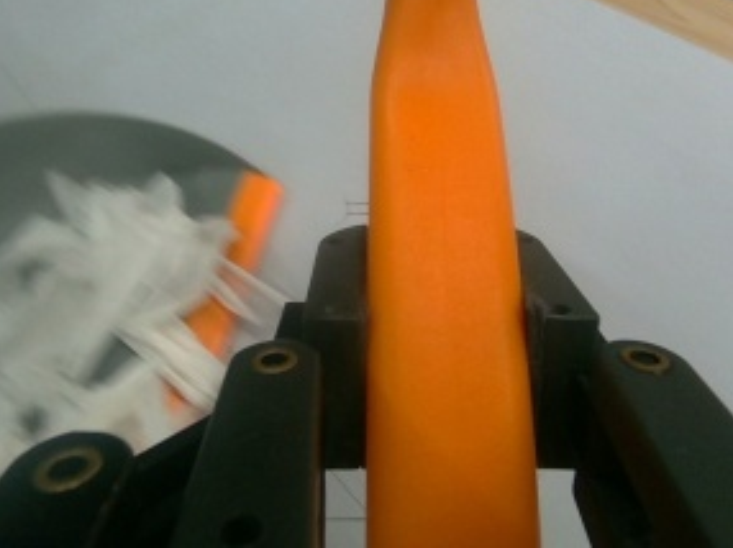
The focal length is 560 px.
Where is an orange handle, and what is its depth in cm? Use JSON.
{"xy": [449, 449], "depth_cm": 7.3}
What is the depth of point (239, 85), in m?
0.310
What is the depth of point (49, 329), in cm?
22.4
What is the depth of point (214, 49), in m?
0.329
